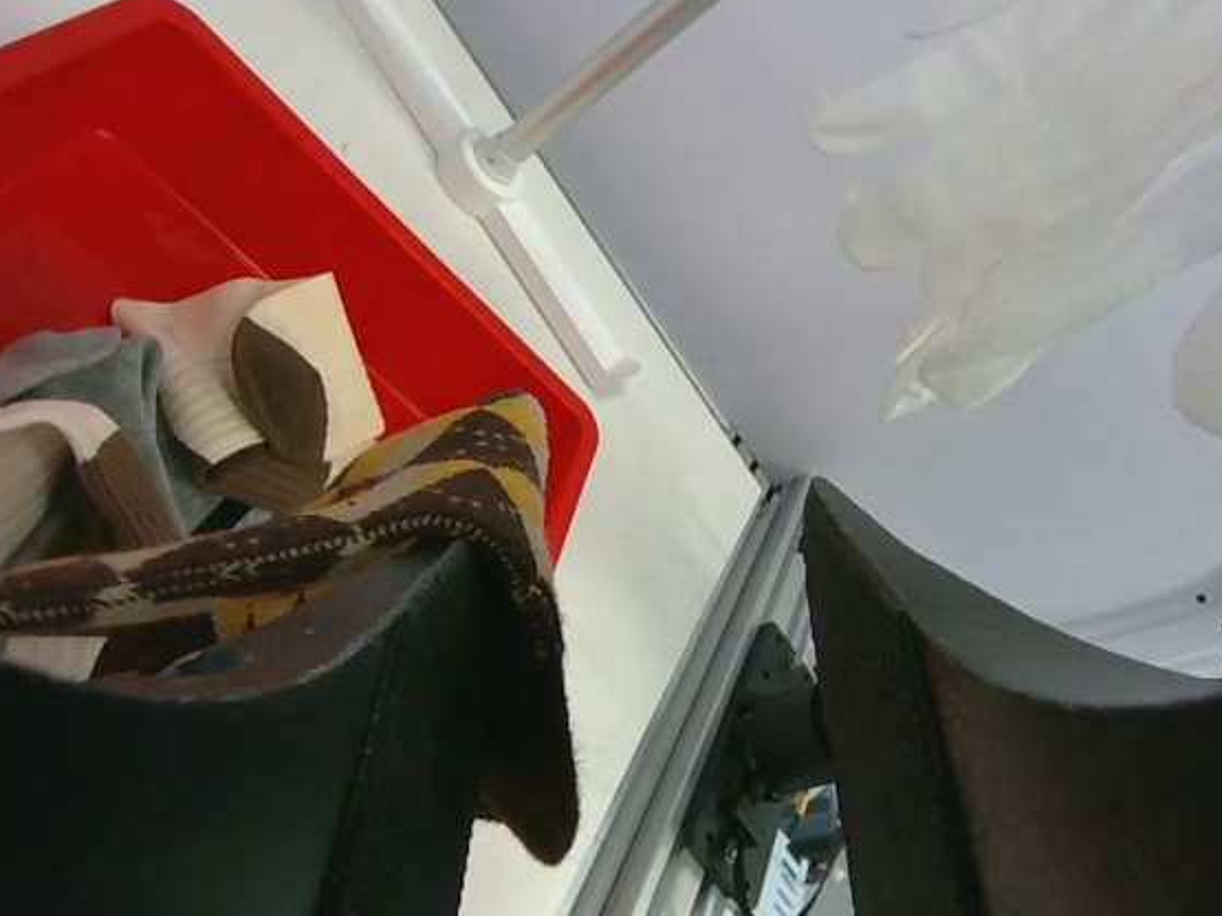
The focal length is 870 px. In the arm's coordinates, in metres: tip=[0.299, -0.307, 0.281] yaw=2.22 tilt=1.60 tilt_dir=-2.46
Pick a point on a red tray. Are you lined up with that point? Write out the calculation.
Red tray: at (100, 104)
Where the gripper would land if lowered vertically: (64, 814)
Error right in the picture ≈ -0.114 m, after correcting for the viewing angle (in raw pixels, the point is right of the landing spot)
Error up in the picture ≈ 0.261 m
Picture right, in the arm's axes = (cos(yaw), sin(yaw)) = (cos(2.22), sin(2.22)) = (-0.605, 0.797)
Picture up, in the arm's axes = (-sin(yaw), cos(yaw)) = (-0.797, -0.605)
Move = error right × picture right + error up × picture up = -0.114 × (-0.605, 0.797) + 0.261 × (-0.797, -0.605) = (-0.139, -0.249) m
New position = tip + move = (0.299, -0.307) + (-0.139, -0.249) = (0.160, -0.556) m
Length of the move = √((-0.139)² + (-0.249)²) = 0.285 m
Lined up (within 0.02 m)? 0.285 ≥ 0.02, so no
